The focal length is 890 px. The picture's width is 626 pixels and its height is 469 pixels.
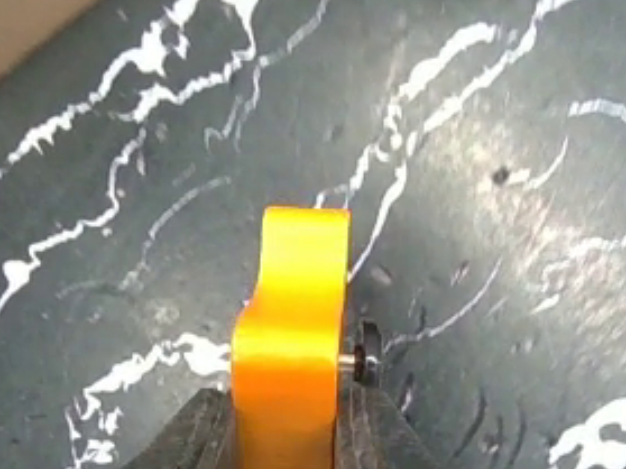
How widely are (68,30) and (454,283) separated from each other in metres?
0.12

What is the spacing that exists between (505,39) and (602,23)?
24 millimetres

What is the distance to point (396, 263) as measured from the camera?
8.96 inches

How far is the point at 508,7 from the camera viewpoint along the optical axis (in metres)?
0.23

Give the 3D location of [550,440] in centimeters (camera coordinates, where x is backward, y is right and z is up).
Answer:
(-22.2, 6.1, -5.3)

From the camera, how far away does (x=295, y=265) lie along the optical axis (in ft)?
0.49

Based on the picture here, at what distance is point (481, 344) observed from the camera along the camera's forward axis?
0.737 feet

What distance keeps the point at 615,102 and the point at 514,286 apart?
0.05m

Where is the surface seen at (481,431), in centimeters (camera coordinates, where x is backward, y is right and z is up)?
(-22.4, 4.4, -5.1)

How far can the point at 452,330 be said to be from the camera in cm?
22.6

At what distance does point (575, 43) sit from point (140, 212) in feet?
0.39

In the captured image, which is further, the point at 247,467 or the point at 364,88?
the point at 364,88

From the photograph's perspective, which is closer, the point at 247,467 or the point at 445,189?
the point at 247,467

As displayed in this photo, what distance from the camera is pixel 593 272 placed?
221 mm

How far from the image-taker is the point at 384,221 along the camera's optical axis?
228mm

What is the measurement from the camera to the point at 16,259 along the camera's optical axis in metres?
0.24

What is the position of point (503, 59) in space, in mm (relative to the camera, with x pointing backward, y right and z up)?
(-225, 48, 44)

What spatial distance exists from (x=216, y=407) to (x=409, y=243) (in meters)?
0.10

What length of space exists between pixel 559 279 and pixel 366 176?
5.6cm

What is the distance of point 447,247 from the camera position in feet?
0.74
